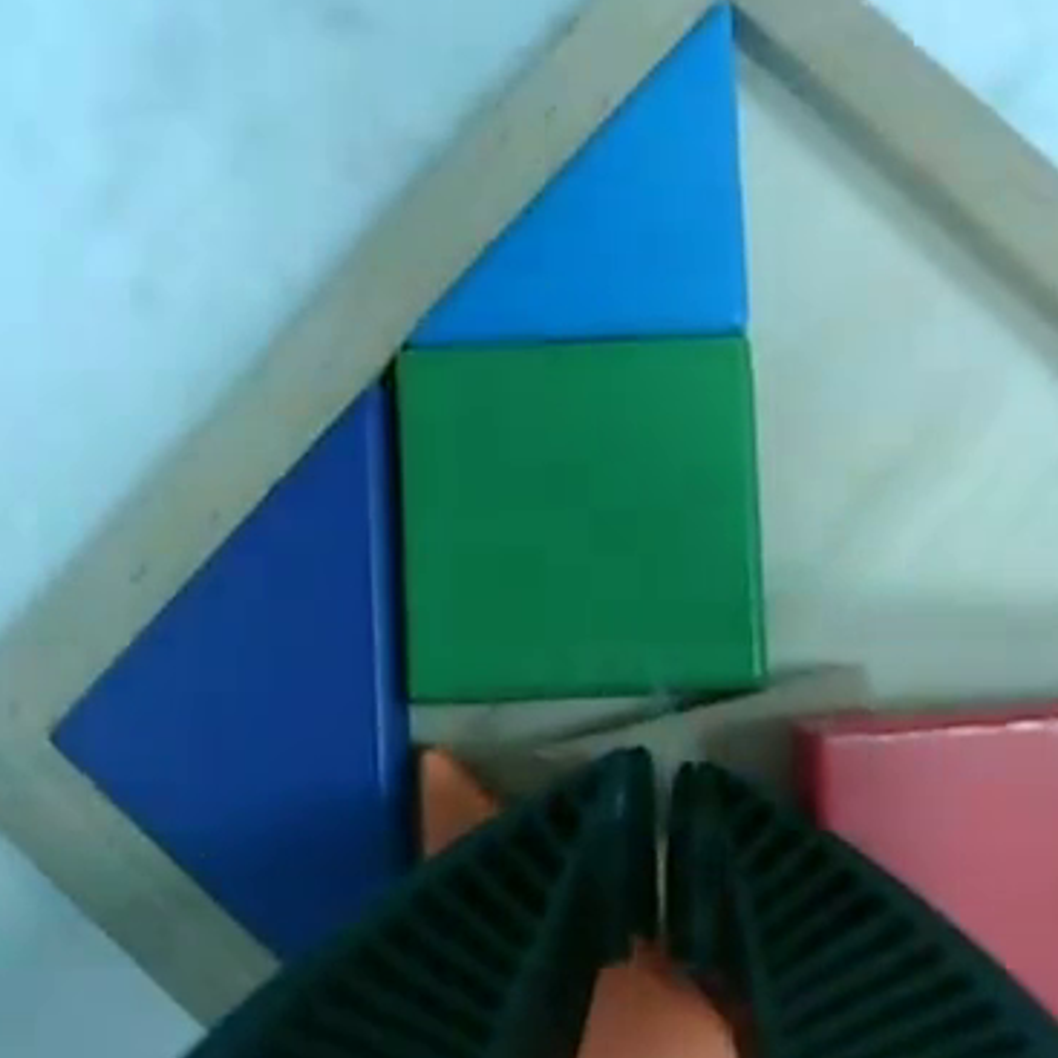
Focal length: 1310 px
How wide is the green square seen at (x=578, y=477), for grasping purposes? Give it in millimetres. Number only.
38

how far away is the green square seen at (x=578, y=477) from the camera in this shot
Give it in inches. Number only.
5.6

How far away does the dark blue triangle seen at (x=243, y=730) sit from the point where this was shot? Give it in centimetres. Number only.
14.4

